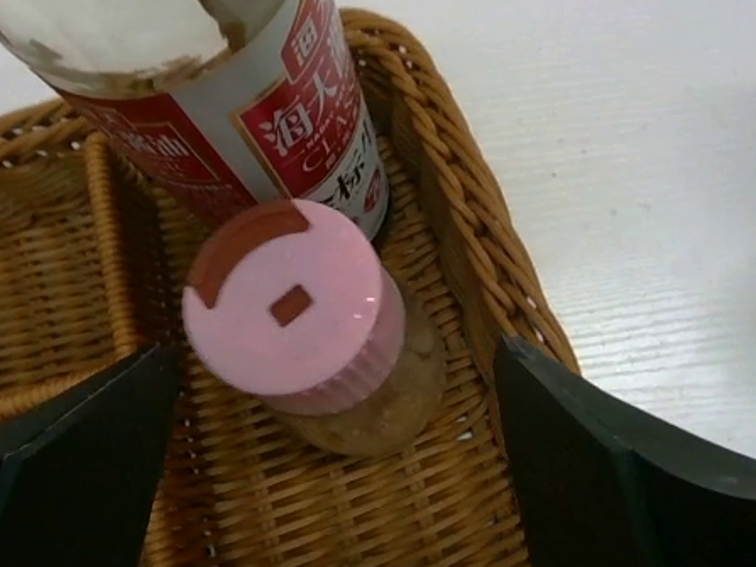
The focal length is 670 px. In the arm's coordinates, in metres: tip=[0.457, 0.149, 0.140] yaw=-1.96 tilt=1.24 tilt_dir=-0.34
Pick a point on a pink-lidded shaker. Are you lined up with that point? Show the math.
Pink-lidded shaker: pixel (295, 315)
Where the gripper would land if lowered vertically: (334, 356)
Error right in the image ~ -0.008 m
Error up in the image ~ 0.009 m
Image right, in the arm's axes = (cos(yaw), sin(yaw)) = (cos(-1.96), sin(-1.96)) = (-0.379, -0.925)
Image up, in the arm's axes = (-sin(yaw), cos(yaw)) = (0.925, -0.379)
Move = error right * image right + error up * image up = -0.008 * (-0.379, -0.925) + 0.009 * (0.925, -0.379) = (0.011, 0.004) m
New position = tip + move = (0.457, 0.149) + (0.011, 0.004) = (0.468, 0.153) m
Distance to move = sqrt(0.011**2 + 0.004**2) = 0.012 m
Lined up (within 0.02 m)? 0.012 < 0.02, so yes
